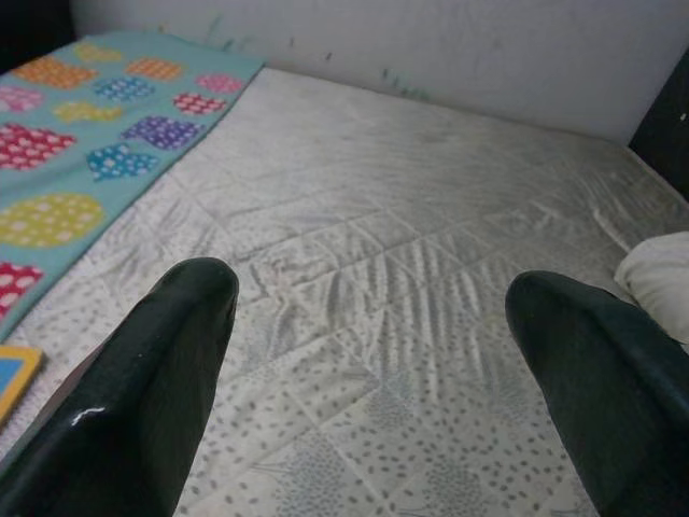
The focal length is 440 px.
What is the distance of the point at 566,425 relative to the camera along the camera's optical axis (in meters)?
0.082

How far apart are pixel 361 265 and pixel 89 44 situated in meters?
1.063

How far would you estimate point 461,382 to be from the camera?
1.825 ft

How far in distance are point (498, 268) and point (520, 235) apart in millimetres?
148

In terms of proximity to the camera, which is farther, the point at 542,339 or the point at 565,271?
the point at 565,271

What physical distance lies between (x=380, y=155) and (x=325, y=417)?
70.8cm

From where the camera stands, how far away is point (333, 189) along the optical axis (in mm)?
879

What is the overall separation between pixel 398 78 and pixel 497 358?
1.085m

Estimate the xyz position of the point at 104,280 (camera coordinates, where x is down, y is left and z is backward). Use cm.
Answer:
(3.1, 32.3, -58.4)

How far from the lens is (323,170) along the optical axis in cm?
93.3

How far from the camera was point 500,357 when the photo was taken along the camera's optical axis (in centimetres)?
60.5

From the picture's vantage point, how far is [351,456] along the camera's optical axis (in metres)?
0.455

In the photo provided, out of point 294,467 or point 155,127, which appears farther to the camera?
point 155,127

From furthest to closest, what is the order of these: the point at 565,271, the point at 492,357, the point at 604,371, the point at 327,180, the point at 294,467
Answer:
the point at 327,180 → the point at 565,271 → the point at 492,357 → the point at 294,467 → the point at 604,371

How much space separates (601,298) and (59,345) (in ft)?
1.865

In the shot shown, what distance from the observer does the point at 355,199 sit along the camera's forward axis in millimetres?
864

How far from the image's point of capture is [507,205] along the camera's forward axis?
38.38 inches

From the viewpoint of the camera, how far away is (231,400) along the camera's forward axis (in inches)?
18.96

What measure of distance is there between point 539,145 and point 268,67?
88.3cm

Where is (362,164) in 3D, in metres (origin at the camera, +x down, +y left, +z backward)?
(-0.211, -0.035, -0.990)

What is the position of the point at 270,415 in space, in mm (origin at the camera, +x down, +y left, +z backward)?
(171, 83, -476)

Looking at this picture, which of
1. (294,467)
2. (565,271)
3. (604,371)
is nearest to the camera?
(604,371)
